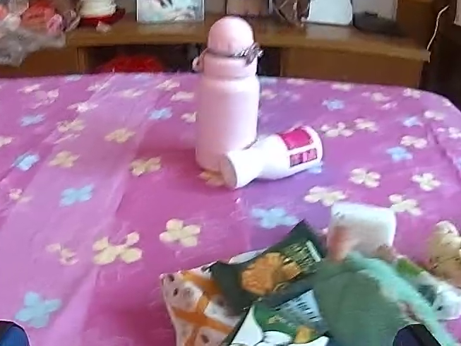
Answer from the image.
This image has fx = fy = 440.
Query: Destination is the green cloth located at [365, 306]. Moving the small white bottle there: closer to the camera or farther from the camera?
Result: closer
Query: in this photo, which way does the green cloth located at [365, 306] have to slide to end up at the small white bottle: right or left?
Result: left
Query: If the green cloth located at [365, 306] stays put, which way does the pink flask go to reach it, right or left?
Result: right
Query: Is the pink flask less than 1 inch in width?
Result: no
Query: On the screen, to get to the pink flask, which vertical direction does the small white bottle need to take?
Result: up
